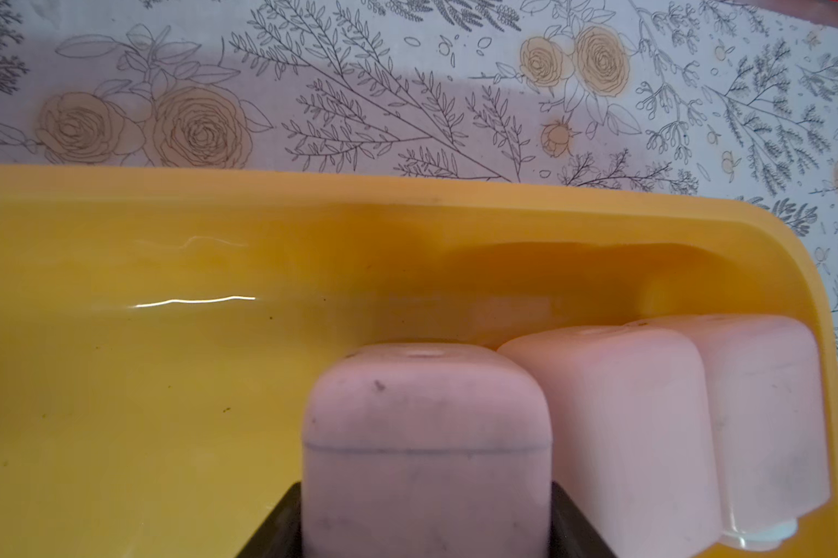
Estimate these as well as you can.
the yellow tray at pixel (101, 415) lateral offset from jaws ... left: 11.9 cm
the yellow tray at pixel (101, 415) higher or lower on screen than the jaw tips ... higher
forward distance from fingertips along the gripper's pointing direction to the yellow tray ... 4.1 cm
